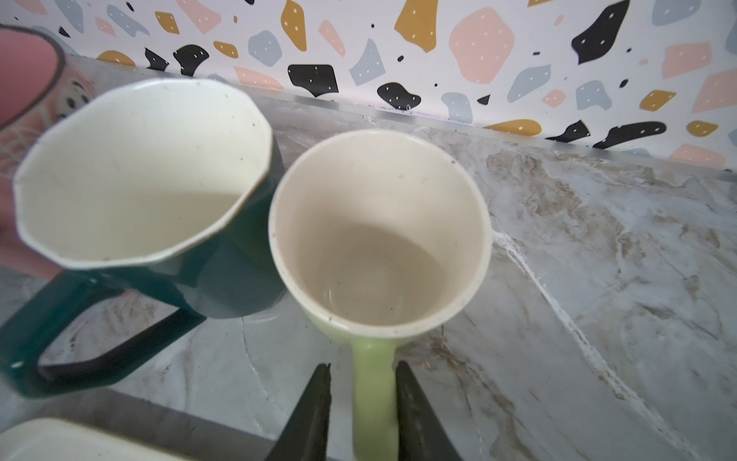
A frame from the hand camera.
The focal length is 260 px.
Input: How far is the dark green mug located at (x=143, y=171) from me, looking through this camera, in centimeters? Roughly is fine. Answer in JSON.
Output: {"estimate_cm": 12}
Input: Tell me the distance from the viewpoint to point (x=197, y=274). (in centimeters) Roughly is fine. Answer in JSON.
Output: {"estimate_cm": 9}
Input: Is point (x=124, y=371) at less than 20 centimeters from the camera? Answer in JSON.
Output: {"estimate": true}
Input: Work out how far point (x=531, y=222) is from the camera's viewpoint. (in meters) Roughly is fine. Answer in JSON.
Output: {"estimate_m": 0.22}
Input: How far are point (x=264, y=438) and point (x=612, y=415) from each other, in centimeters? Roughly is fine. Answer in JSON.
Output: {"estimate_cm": 21}
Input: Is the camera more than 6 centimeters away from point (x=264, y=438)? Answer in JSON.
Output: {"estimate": true}
